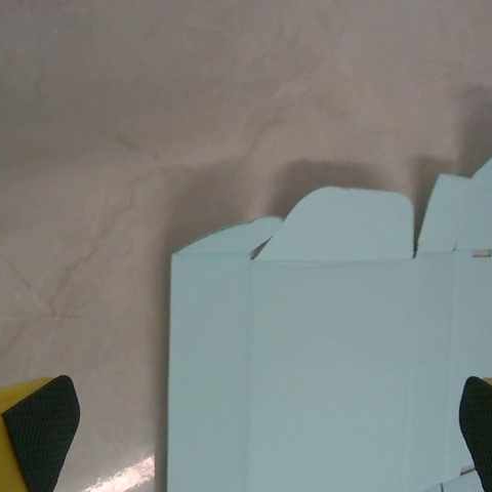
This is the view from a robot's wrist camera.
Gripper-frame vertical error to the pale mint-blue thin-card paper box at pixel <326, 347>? Move 64 millimeters down.
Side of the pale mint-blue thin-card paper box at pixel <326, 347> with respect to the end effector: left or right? Should be right.
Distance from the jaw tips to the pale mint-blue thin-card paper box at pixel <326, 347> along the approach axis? Approximately 94 millimeters.
